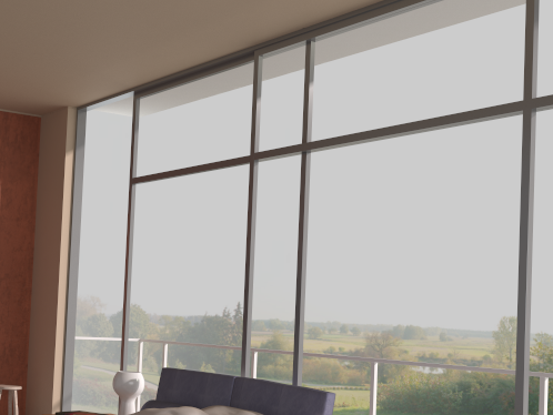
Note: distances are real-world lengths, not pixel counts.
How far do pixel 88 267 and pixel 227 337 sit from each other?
4.11m

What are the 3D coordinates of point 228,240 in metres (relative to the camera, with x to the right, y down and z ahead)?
(-1.26, 0.85, 25.64)

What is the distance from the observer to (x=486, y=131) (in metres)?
25.8

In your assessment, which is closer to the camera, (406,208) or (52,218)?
(52,218)

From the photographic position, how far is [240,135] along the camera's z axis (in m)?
25.9

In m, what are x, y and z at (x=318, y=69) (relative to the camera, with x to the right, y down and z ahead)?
(1.05, -3.58, 26.11)

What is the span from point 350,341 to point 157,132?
7410mm

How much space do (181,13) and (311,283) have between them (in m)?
19.7

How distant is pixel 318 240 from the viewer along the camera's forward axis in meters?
25.6

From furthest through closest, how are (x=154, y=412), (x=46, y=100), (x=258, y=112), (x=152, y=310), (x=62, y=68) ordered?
(x=152, y=310) → (x=46, y=100) → (x=62, y=68) → (x=258, y=112) → (x=154, y=412)

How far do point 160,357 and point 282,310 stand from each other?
3.41m

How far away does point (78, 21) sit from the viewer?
20.6 feet

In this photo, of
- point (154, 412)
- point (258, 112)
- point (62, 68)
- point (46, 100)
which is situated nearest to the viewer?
point (154, 412)

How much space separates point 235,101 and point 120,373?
19.8m

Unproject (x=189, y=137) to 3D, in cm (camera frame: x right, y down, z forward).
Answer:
(-230, -186, 2599)

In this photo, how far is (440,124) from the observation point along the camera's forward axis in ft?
17.6

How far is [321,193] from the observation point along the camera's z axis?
1013 inches

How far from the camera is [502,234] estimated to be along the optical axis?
25485 millimetres

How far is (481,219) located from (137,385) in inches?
784

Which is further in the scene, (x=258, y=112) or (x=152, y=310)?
(x=152, y=310)

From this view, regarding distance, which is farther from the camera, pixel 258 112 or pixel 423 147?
pixel 423 147

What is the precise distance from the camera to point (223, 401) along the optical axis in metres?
5.90

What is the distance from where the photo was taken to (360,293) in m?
25.4
